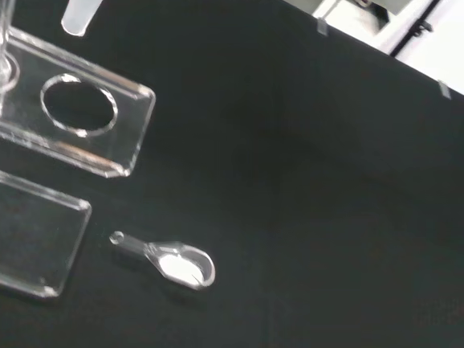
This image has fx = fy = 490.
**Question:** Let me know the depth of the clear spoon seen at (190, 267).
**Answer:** 0.488m

